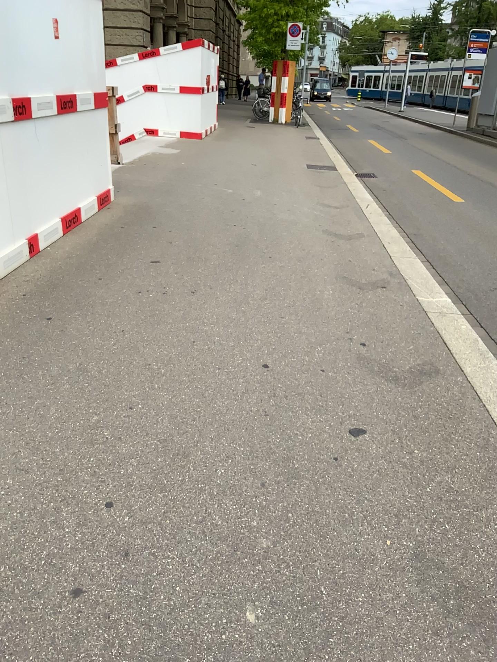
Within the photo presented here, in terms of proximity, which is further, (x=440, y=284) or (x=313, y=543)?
(x=440, y=284)

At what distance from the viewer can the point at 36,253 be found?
417cm

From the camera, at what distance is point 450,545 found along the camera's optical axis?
1.83 metres

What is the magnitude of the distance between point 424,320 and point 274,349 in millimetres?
1153

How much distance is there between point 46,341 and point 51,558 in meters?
1.51

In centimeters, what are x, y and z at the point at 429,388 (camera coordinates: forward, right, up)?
(279, 91, -30)

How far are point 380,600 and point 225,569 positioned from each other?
47 centimetres

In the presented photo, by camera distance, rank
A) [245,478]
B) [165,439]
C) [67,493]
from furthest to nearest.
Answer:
[165,439]
[245,478]
[67,493]

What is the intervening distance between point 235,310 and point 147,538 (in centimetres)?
194

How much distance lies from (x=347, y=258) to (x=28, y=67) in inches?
112

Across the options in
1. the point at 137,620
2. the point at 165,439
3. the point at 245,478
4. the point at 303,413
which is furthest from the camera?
the point at 303,413

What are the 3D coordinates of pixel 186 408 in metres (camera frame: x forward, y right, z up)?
(2.45, -0.28, -0.36)

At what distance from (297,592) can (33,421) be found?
4.22 feet

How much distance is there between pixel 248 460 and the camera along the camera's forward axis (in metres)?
2.16

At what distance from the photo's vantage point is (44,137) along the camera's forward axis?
4.24 metres

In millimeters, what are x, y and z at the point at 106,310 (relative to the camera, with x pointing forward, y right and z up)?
(3369, -879, 115)

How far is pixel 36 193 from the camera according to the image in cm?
418

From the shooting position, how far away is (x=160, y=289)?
3.74 m

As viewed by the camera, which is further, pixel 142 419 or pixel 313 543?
pixel 142 419

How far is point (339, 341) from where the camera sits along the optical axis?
3.21 m

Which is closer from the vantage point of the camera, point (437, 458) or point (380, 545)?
point (380, 545)

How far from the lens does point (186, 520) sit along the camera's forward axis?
1841mm

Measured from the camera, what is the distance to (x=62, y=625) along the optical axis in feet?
4.79
